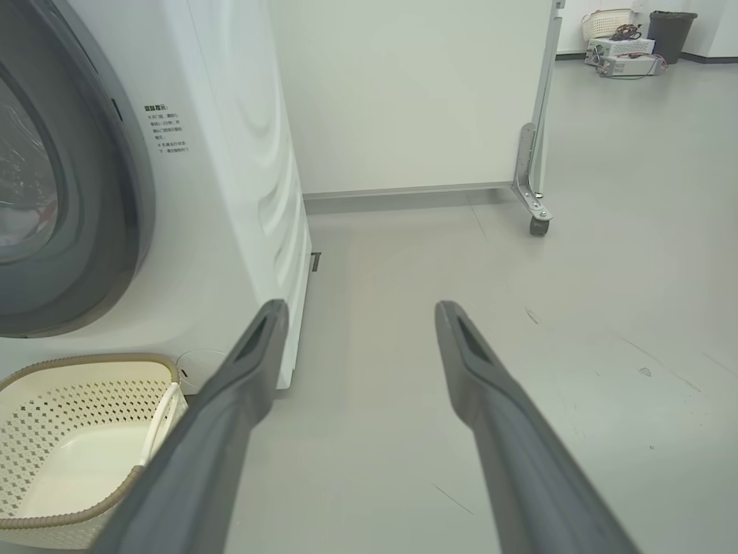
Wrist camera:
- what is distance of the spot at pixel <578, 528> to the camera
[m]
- I'd estimate 0.055m.
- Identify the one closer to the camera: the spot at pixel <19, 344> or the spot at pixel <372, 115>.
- The spot at pixel <19, 344> is closest.
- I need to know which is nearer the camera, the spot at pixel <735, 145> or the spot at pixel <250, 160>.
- The closer one is the spot at pixel <250, 160>.
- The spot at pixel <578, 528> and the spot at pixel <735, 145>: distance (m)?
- About 1.573m, straight-line.
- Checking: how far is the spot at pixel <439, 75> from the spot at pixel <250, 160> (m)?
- Approximately 0.530m.
